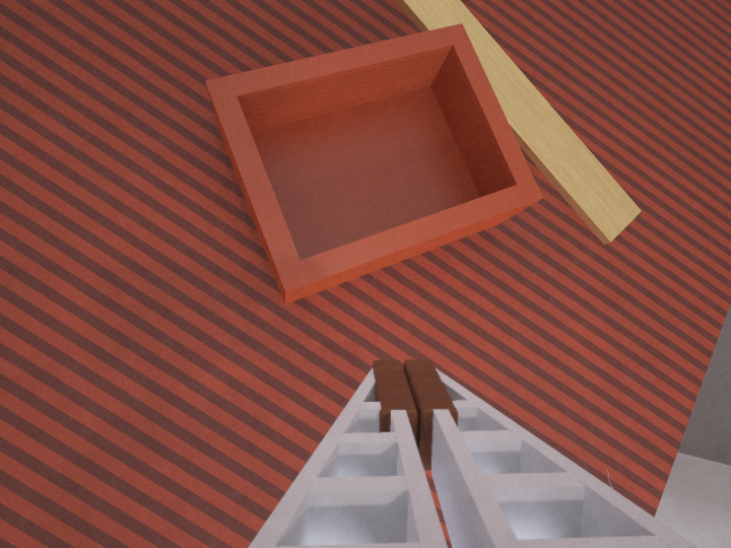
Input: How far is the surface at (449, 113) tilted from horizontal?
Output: 89 degrees.
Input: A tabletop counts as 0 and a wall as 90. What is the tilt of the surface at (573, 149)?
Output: 0 degrees.
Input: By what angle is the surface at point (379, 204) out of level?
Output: 0 degrees.
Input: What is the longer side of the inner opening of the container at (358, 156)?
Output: 9.5 cm.
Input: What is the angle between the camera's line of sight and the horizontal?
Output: 75 degrees.
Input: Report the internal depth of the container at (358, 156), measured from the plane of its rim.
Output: 2.9 cm.
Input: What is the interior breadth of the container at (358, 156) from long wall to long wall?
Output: 6.7 cm.
